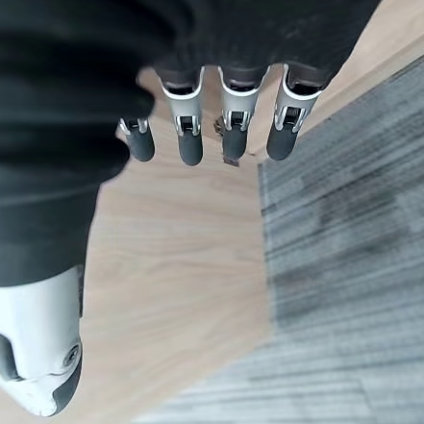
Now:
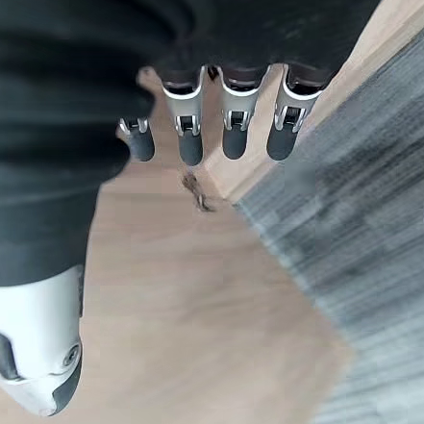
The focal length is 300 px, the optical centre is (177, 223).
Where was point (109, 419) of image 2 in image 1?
[105, 342]
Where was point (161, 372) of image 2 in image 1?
[161, 309]
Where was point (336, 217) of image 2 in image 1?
[363, 192]
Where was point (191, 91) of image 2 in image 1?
on the gripper
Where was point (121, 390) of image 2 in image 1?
[121, 317]
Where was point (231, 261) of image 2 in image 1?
[244, 221]
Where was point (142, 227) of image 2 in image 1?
[164, 163]
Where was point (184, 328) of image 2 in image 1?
[189, 273]
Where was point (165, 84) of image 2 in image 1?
on the gripper
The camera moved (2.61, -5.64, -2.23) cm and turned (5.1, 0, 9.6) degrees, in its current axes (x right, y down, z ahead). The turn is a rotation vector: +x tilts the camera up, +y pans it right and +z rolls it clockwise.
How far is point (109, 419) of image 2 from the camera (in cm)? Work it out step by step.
Match in image 1: (105, 342)
Lens distortion: small
With the camera's turn undone = (105, 342) rotated by (-5.1, 0, -9.6) degrees = (126, 385)
Disparity in y = 385 − 419 = -34 px
Pixels from centre = 385 − 223 = 162 px
Depth = (focal length × move down − pixels from centre × move ahead) ÷ disparity = (300 × (-5.64) − 162 × (-2.23)) ÷ (-34) = (-1692 − (-361.26)) ÷ (-34) = -1330.74 ÷ (-34) = 39.1 cm
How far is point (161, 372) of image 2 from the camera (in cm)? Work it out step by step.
Match in image 1: (161, 309)
Lens distortion: small
With the camera's turn undone = (161, 309) rotated by (-5.1, 0, -9.6) degrees = (178, 340)
Disparity in y = 340 − 372 = -32 px
Pixels from centre = 340 − 223 = 117 px
Depth = (focal length × move down − pixels from centre × move ahead) ÷ disparity = (300 × (-5.64) − 117 × (-2.23)) ÷ (-32) = (-1692 − (-260.91)) ÷ (-32) = -1431.09 ÷ (-32) = 44.7 cm
